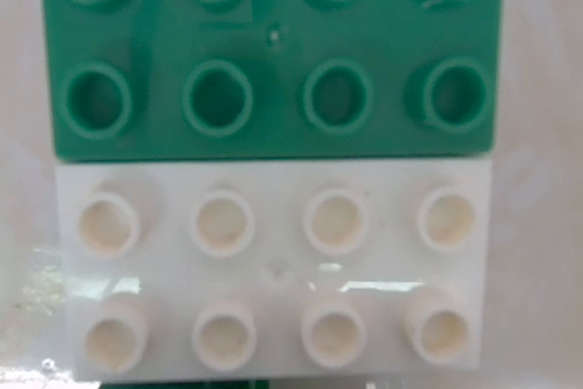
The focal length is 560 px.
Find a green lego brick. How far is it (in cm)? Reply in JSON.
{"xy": [253, 34], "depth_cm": 7.6}
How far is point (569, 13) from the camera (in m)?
0.117
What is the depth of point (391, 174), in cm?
8.0
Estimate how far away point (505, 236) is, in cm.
12.5
